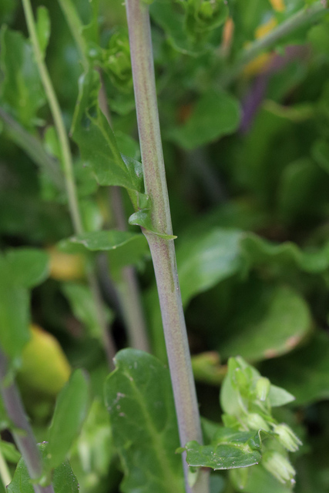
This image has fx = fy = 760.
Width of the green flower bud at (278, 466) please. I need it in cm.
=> 0.7 centimeters
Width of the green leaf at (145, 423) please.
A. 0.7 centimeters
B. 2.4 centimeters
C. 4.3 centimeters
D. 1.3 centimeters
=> B
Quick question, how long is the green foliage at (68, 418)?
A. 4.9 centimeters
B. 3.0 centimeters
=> B
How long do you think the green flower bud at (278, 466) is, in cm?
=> 1.4 centimeters
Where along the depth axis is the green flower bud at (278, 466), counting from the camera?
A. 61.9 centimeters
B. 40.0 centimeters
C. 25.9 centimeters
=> C
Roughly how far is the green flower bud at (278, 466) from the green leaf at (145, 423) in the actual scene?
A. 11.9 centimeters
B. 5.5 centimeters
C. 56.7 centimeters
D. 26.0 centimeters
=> B
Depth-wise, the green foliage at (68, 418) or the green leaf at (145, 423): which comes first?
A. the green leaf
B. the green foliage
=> B
